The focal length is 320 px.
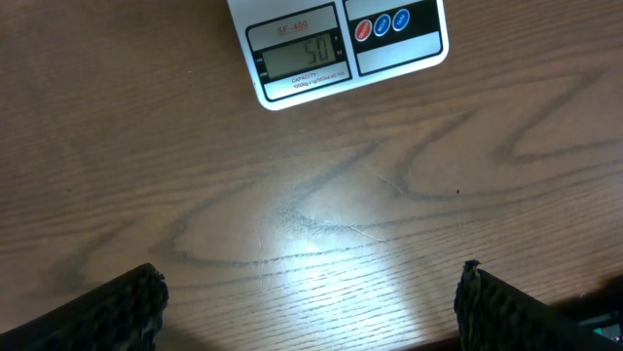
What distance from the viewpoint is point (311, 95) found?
24.2cm

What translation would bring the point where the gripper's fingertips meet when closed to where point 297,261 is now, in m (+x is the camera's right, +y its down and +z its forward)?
(-0.014, 0.042, 0.184)

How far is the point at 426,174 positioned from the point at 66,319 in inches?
10.10

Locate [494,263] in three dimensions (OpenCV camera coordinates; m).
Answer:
(0.165, 0.080, 0.287)

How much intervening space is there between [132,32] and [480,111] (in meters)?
0.29

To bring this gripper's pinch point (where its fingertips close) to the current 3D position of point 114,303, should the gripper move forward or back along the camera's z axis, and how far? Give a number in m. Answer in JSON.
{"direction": "back", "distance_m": 0.019}

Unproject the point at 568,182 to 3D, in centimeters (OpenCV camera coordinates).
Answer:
(22.6, 0.6, 27.7)

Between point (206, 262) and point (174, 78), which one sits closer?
point (174, 78)

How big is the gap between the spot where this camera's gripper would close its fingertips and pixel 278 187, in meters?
0.18

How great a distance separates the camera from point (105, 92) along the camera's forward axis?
0.821 ft

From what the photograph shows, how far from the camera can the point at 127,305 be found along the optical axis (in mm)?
81

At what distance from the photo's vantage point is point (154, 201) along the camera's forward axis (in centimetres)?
26.6

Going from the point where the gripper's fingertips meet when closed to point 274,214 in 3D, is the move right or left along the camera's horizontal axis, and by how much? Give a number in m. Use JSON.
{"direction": "left", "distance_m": 0.033}

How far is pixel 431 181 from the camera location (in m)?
0.27

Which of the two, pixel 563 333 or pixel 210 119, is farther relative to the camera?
pixel 210 119

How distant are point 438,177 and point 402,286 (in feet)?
0.34

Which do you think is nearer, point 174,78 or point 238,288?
point 174,78

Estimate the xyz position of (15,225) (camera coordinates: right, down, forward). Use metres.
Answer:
(-0.253, 0.042, 0.264)

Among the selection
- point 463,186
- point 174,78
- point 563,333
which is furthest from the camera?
point 463,186

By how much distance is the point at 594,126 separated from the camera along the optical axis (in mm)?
270

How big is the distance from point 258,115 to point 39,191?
19.4 centimetres

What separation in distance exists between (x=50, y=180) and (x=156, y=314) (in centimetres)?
24.0

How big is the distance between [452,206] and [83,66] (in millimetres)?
325

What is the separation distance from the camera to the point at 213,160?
26.2cm

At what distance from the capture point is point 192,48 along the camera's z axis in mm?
248

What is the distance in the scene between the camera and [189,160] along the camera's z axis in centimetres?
26.1

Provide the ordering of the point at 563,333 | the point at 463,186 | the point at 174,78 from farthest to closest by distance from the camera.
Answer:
the point at 463,186 → the point at 174,78 → the point at 563,333
